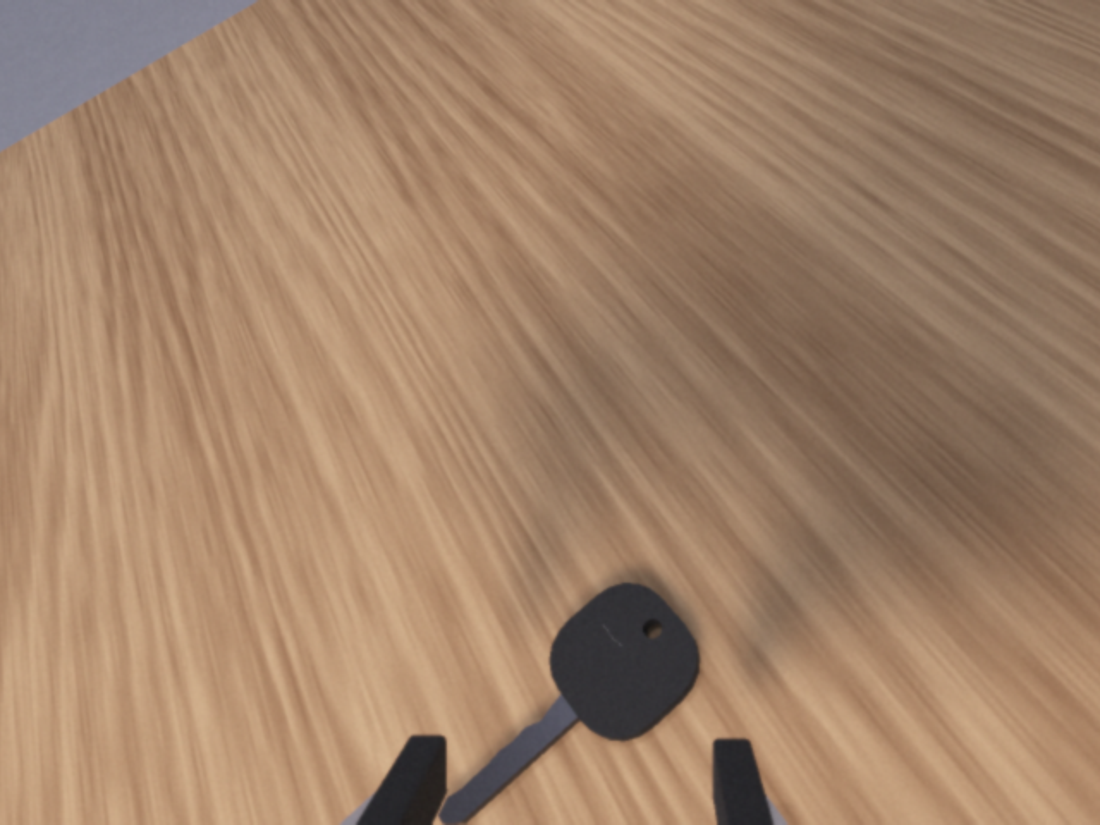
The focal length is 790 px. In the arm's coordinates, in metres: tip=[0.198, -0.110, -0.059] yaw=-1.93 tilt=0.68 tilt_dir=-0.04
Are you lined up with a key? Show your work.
Key: at (597, 686)
Going straight down, the gripper lands at: (624, 790)
Gap right in the picture ≈ -0.005 m
Gap up in the picture ≈ 0.018 m
Picture right, in the arm's axes = (cos(yaw), sin(yaw)) = (cos(-1.93), sin(-1.93)) = (-0.352, -0.936)
Picture up, in the arm's axes = (-sin(yaw), cos(yaw)) = (0.936, -0.352)
Move = gap right × picture right + gap up × picture up = -0.005 × (-0.352, -0.936) + 0.018 × (0.936, -0.352) = (0.019, -0.002) m
New position = tip + move = (0.198, -0.110) + (0.019, -0.002) = (0.217, -0.112) m
Length of the move = √(0.019² + (-0.002)²) = 0.019 m
Lined up (within 0.02 m)? 0.019 < 0.02, so yes
